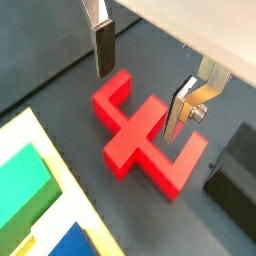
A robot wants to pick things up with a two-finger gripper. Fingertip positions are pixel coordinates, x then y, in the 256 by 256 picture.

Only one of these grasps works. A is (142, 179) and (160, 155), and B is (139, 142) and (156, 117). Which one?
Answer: A

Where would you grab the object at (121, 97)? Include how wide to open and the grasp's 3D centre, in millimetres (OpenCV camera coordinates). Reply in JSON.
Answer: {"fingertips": [[140, 180], [159, 150]], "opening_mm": 44, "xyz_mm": [35, 37, 213]}

